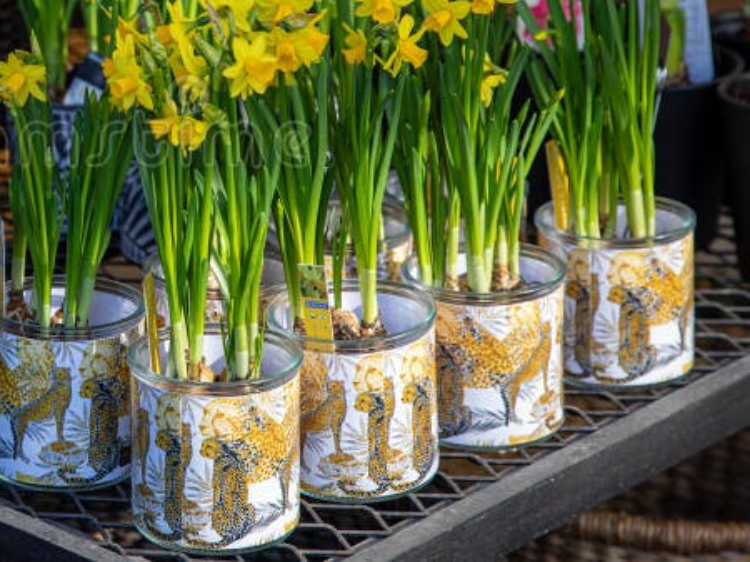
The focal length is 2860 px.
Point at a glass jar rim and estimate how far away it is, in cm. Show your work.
Position in the image: (219, 387)
Edges: (130, 369), (300, 366)
Apparent size = √((300 − 130)² + (369 − 366)²) = 170 px
Actual size ≈ 11.4 cm
Distance = focal length × actual size / apparent size = 2860 × 11.4 / 170 = 191.8 cm
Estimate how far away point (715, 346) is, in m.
2.18
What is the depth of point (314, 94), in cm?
201.0
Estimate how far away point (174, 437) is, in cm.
190.8
